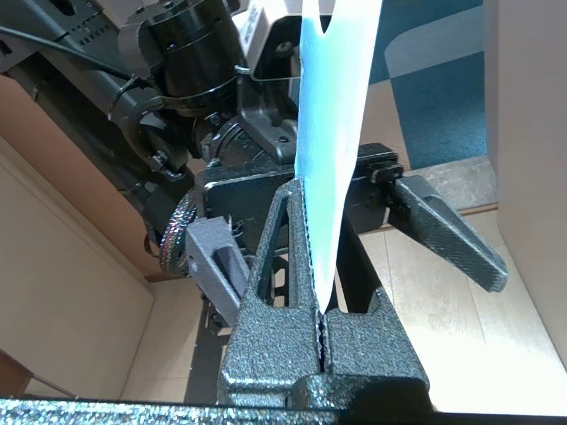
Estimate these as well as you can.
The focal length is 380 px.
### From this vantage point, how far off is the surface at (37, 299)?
approx. 94.5 centimeters

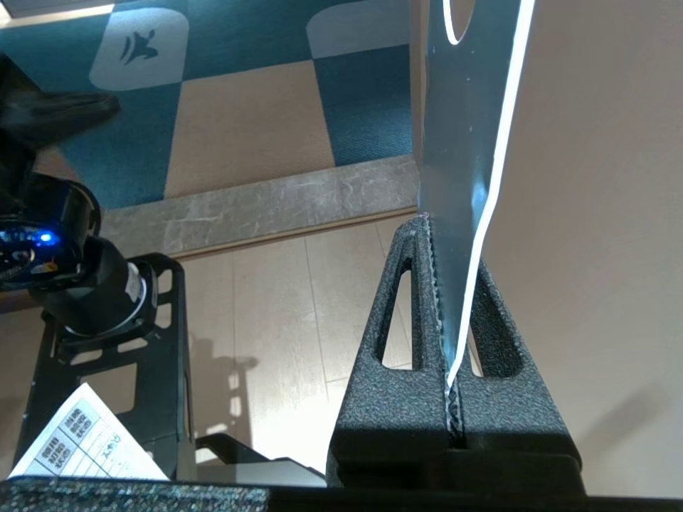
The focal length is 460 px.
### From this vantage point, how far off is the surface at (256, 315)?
approx. 116.3 centimeters

